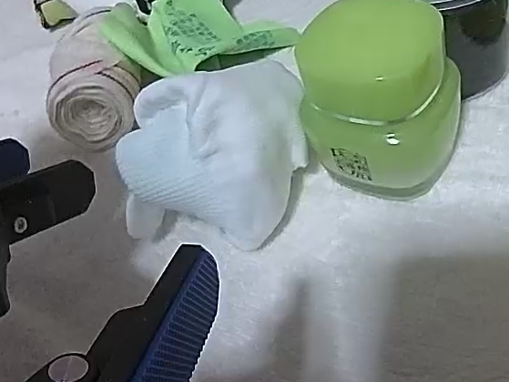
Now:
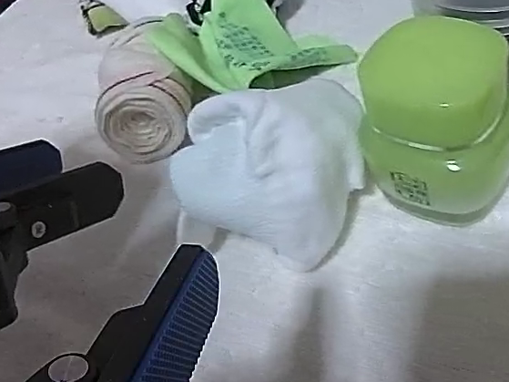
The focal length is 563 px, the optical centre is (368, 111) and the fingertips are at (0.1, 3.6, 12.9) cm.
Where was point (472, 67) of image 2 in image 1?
[407, 42]
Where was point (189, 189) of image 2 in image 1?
[136, 173]
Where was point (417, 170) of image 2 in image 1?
[357, 145]
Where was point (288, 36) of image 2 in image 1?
[235, 22]
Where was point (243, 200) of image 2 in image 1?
[189, 181]
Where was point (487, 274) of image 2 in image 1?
[445, 253]
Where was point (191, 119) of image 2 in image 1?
[137, 105]
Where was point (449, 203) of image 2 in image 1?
[390, 177]
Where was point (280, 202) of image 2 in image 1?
[224, 182]
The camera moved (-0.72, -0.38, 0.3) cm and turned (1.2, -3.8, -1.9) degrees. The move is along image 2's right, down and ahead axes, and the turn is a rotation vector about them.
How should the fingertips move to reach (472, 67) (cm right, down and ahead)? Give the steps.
Match in image 1: (407, 42)
Lens distortion: small
Without the rotation = (407, 42) rotated by (-1.2, 3.8, 1.9) degrees = (447, 55)
Shift in x = 447 - 472 = -25 px
Pixels from centre = 447 - 368 = 79 px
Depth = (focal length × move right - pixels from centre × move ahead) / shift = (563 × (-0.72) - 79 × 0.3) / (-25) = (-405.36 - 23.7) / (-25) = -429.06 / (-25) = 17.2 cm
Right of the camera = (x - centre x) × depth / focal length = (472 - 368) × 17.2 / 563 = 3.2 cm
Down from the camera = (y - centre y) × depth / focal length = (67 - 111) × 17.2 / 563 = -1.3 cm
Offset = (right, down, depth) - fingertips = (3.2, -1.3, 17.2) - (0.1, 3.6, 12.9) = (3.1, -4.9, 4.3) cm
Between the fingers? no
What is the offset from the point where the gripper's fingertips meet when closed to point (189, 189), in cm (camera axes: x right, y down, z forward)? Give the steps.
Match in image 1: (136, 173)
Lens distortion: too large to triangulate
Estimated depth ≈ 18.2 cm
Right of the camera ≈ -6.0 cm
Down from the camera ≈ 2.6 cm
Offset = (right, down, depth) - fingertips = (-6.0, 2.6, 18.2) - (0.1, 3.6, 12.9) = (-6.1, -1.0, 5.3) cm
Between the fingers? no
